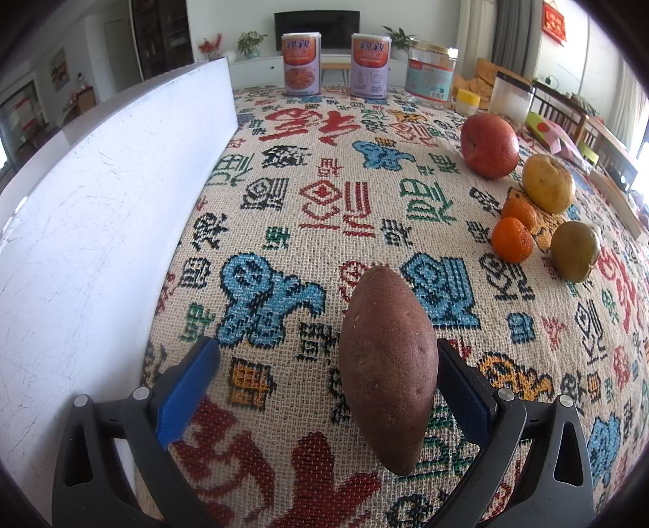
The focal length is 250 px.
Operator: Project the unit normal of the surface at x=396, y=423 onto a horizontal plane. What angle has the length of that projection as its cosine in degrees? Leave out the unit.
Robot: 59
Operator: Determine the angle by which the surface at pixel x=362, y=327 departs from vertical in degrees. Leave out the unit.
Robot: 51
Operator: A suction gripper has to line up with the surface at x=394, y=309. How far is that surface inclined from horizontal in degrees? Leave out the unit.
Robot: 13
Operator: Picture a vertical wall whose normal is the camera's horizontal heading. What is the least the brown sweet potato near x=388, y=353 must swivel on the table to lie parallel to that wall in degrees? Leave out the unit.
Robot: 89
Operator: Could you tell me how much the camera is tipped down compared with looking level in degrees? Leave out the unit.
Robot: 53
